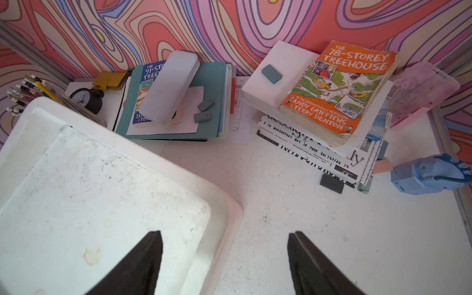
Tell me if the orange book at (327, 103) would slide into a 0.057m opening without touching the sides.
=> Nope
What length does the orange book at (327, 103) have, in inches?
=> 8.0
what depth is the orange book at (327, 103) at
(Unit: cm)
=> 31.1
